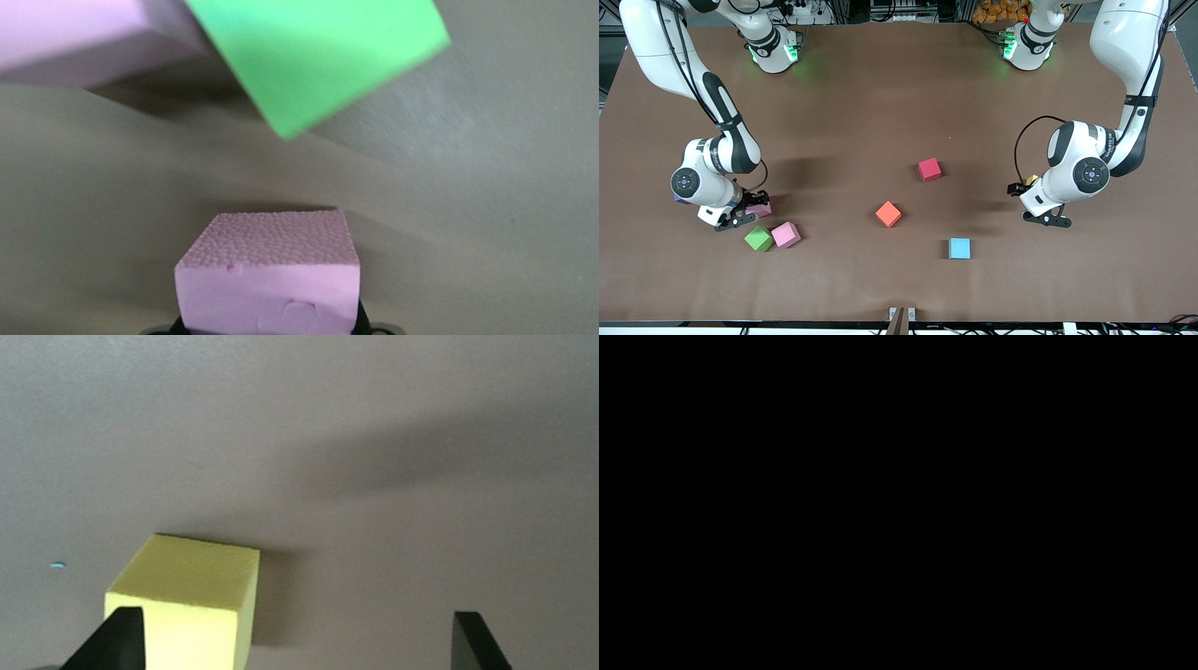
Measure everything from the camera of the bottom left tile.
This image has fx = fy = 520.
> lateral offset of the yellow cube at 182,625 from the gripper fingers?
left 5.6 cm
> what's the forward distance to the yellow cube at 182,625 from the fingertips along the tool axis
approx. 6.5 cm
